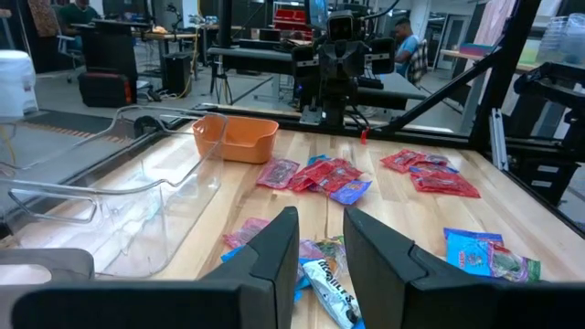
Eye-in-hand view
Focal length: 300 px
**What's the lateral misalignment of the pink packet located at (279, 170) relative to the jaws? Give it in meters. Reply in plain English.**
The side-to-side move that centers the gripper on the pink packet located at (279, 170) is 0.040 m to the left.

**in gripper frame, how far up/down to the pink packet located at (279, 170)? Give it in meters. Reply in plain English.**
The gripper's vertical error to the pink packet located at (279, 170), expressed in its own frame, is 0.130 m down.

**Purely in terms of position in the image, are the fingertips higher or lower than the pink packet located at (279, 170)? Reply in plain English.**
In the image, the fingertips appear lower than the pink packet located at (279, 170).

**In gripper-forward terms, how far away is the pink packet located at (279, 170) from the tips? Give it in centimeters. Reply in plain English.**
The approach depth from the fingertips to the pink packet located at (279, 170) is about 39.8 cm.

